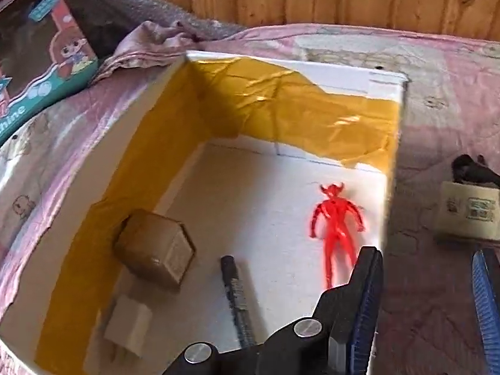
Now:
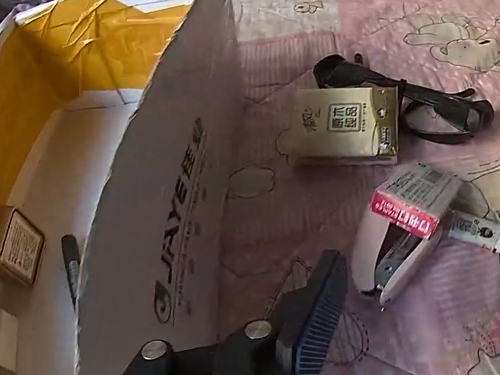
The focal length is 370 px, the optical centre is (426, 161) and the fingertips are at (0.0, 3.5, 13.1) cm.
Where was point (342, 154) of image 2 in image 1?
[475, 236]
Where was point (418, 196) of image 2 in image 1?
out of view
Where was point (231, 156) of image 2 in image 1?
[386, 224]
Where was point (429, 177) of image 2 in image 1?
out of view
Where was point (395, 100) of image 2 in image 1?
out of view
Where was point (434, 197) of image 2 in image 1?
out of view
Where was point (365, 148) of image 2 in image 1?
[493, 235]
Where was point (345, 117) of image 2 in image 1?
[479, 208]
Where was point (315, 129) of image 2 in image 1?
[456, 214]
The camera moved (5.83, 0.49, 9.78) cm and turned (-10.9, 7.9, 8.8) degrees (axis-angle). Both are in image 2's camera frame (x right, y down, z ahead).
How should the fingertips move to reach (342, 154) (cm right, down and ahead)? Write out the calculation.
Same point in image 1: (475, 236)
Lens distortion: small
With the camera's turn undone = (475, 236) rotated by (10.9, -7.9, -8.8) degrees = (429, 160)
Disparity in x = 429 - 342 = 87 px
Pixels from centre = 429 - 426 = 3 px
Depth = (focal length * move right - pixels from centre * move ahead) / disparity = (370 * 5.83 - 3 * 9.78) / 87 = (2157.1 - 29.34) / 87 = 2127.76 / 87 = 24.5 cm
Right of the camera = (x - centre x) * depth / focal length = (342 - 426) * 24.5 / 370 = -5.6 cm
Down from the camera = (y - centre y) * depth / focal length = (154 - 161) * 24.5 / 370 = -0.5 cm
Offset = (right, down, depth) - fingertips = (-5.6, -0.5, 24.5) - (0.0, 3.5, 13.1) = (-5.6, -4.0, 11.4) cm
Between the fingers? no
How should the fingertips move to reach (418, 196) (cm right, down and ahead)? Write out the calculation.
Same point in image 1: out of view, so can't triangulate
Estimated depth ≈ 20.2 cm
Right of the camera = (x - centre x) * depth / focal length = (418 - 426) * 20.2 / 370 = -0.4 cm
Down from the camera = (y - centre y) * depth / focal length = (196 - 161) * 20.2 / 370 = 1.9 cm
Offset = (right, down, depth) - fingertips = (-0.4, 1.9, 20.2) - (0.0, 3.5, 13.1) = (-0.4, -1.6, 7.1) cm
Between the fingers? no
